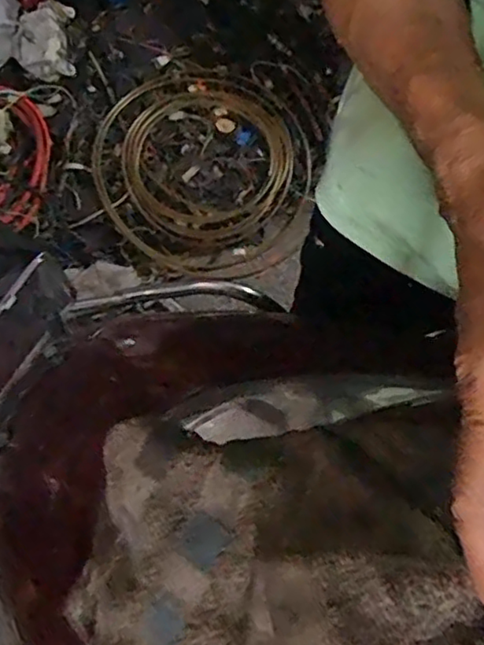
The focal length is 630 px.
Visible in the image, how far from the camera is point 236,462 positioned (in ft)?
1.041

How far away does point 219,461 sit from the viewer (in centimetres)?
31.5

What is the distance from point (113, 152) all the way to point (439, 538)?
3.642ft

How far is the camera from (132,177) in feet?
4.089

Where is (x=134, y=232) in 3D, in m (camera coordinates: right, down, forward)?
(-0.212, -0.178, 1.228)

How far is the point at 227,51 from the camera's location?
135.7 cm

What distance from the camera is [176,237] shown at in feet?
4.088

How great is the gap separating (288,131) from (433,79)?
1.093 meters

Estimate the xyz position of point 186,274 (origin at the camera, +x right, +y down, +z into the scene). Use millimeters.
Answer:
(-111, -96, 1248)

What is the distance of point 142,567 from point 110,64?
1.210 metres

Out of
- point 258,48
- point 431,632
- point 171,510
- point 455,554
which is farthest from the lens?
point 258,48

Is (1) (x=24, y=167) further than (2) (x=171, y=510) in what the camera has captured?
Yes

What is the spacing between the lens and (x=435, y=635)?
0.826 feet

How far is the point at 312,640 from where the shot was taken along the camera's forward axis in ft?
0.853

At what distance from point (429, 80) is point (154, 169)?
1.053 metres

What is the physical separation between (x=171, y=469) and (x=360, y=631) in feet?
0.376

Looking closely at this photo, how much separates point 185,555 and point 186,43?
1.281 m

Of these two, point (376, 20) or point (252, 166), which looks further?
point (252, 166)

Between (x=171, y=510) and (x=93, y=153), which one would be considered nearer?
(x=171, y=510)

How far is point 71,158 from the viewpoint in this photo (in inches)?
48.47

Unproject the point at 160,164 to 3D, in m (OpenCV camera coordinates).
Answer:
(-0.166, -0.323, 1.263)

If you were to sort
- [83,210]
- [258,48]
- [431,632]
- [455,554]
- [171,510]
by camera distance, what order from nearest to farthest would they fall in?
1. [431,632]
2. [455,554]
3. [171,510]
4. [83,210]
5. [258,48]

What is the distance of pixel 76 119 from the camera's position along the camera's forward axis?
125.3 centimetres
